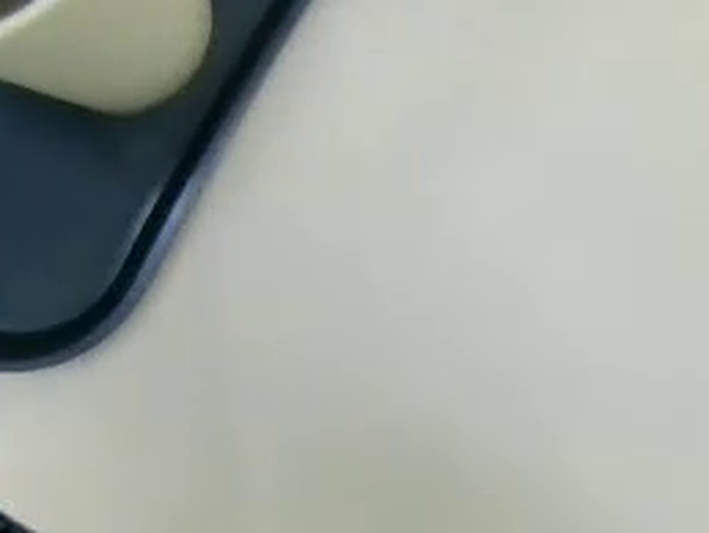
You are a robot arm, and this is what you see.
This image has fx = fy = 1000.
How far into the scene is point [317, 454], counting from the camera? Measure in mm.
363

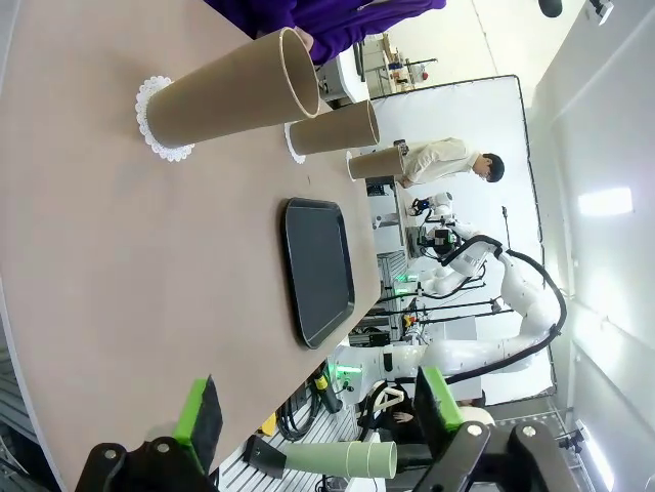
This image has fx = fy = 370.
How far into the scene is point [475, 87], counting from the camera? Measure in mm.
3490

